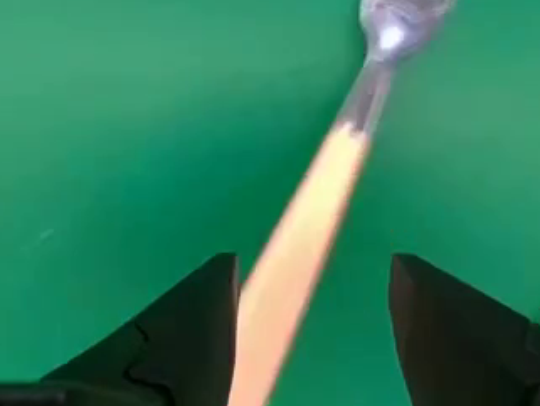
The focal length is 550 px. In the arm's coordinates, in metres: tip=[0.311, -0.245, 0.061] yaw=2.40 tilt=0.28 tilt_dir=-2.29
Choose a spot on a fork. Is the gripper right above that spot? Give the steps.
Fork: at (305, 216)
Going straight down, the gripper lands at: (292, 224)
Gap right in the image ≈ 0.004 m
Gap up in the image ≈ 0.003 m
Image right, in the arm's axes = (cos(yaw), sin(yaw)) = (cos(2.40), sin(2.40)) = (-0.737, 0.675)
Image up, in the arm's axes = (-sin(yaw), cos(yaw)) = (-0.675, -0.737)
Move = gap right · image right + gap up · image up = 0.004 · (-0.737, 0.675) + 0.003 · (-0.675, -0.737) = (-0.005, 0.000) m
Target = tip + move = (0.311, -0.245) + (-0.005, 0.000) = (0.306, -0.245) m
Distance to move = √((-0.005)² + 0.000²) = 0.005 m
Lined up (within 0.02 m)? 0.005 < 0.02, so yes
